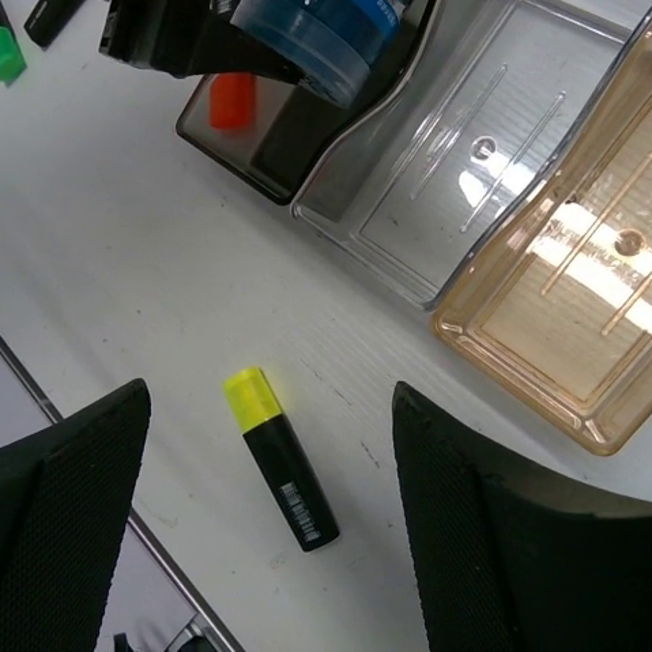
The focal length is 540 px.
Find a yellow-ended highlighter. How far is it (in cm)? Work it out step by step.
Pixel: (268, 434)
Endpoints: (237, 375), (325, 544)
Span in the image = sqrt((325 - 237)**2 + (544 - 375)**2) = 191 px
Actual span ~ 10.5 cm
Depth = focal length * actual span / span in the image = 540 * 10.5 / 191 = 29.7 cm
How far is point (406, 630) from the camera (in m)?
0.277
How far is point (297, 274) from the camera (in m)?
0.310
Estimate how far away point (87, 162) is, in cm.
38.2
